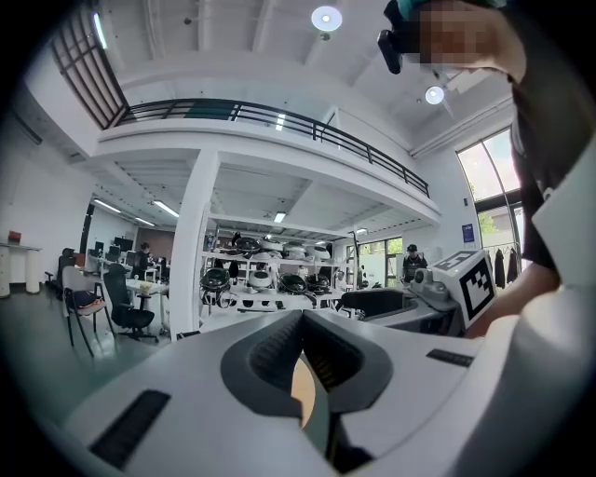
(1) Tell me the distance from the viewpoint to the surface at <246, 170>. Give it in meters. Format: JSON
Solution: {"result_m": 2.18}
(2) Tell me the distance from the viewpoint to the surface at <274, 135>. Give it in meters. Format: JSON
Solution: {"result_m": 1.57}
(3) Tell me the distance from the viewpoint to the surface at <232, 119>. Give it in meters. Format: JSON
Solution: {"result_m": 1.70}
